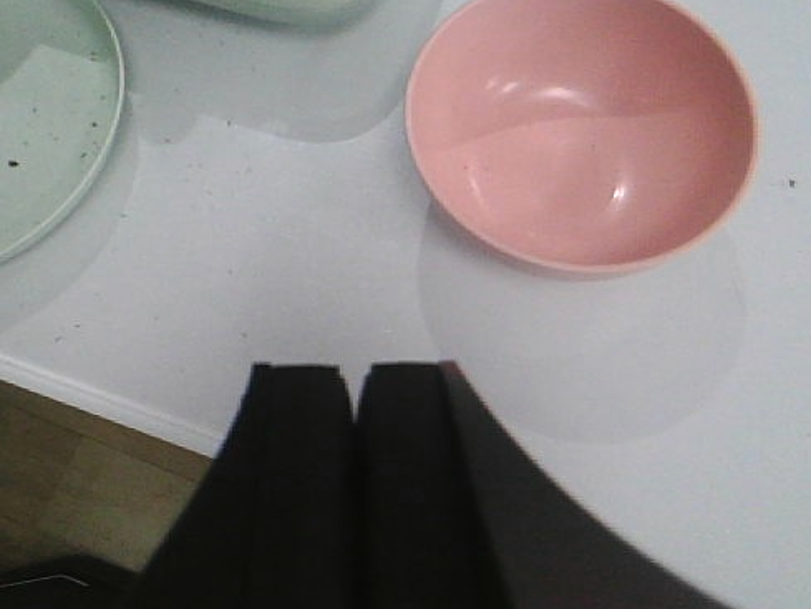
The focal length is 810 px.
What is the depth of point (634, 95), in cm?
36.7
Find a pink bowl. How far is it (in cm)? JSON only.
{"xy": [582, 125], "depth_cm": 37.2}
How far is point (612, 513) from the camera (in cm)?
31.2
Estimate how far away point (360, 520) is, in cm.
8.4
